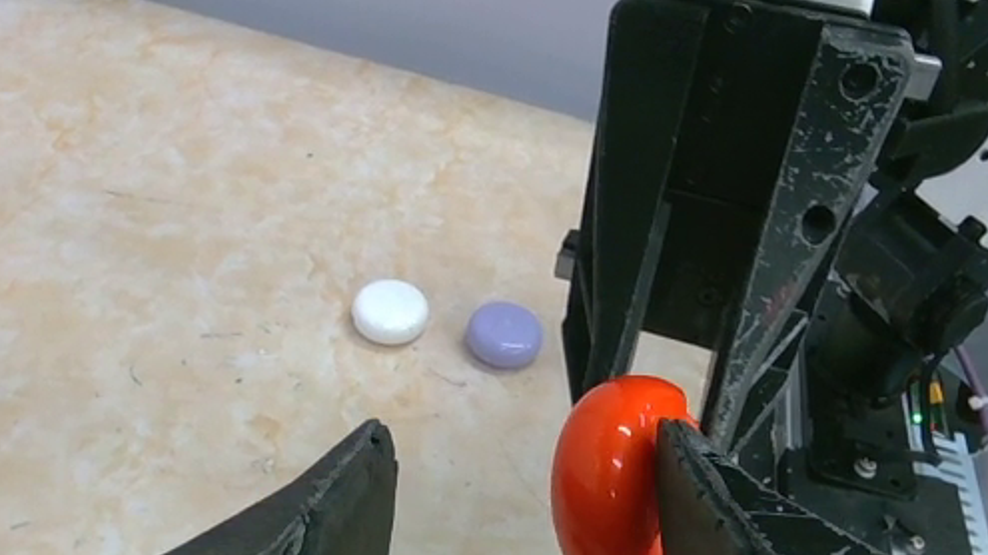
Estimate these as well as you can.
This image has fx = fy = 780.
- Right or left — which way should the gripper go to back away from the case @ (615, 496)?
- Left.
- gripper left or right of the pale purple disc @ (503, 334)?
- Right.
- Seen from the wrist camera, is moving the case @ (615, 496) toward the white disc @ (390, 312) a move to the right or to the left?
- Left.
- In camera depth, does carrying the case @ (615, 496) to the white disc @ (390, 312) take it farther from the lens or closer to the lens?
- Farther.
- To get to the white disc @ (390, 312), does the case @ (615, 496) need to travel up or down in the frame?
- Up.
